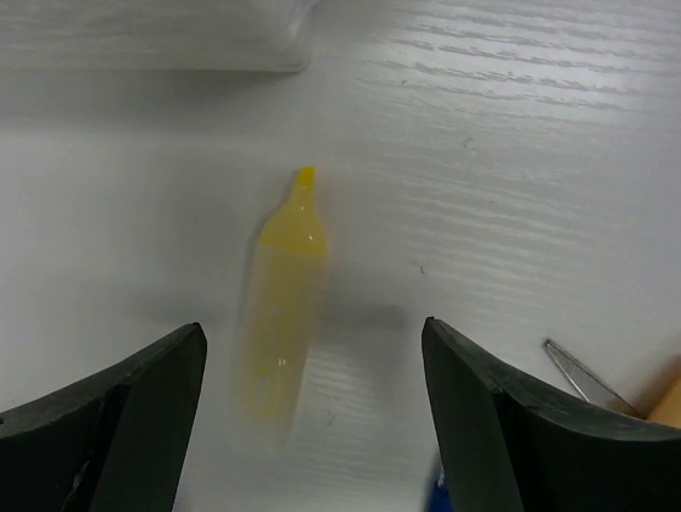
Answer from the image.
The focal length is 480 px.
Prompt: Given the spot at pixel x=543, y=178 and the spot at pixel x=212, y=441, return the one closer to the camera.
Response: The spot at pixel x=543, y=178.

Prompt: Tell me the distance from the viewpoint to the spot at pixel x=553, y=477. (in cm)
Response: About 6.2 cm.

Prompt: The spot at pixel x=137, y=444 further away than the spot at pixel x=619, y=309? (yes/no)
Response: No.

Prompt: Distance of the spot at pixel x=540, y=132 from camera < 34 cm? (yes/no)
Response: Yes.

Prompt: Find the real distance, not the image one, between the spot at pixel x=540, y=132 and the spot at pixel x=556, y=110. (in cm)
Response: About 0.8 cm.

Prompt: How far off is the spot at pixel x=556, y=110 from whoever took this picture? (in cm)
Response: About 15.1 cm.

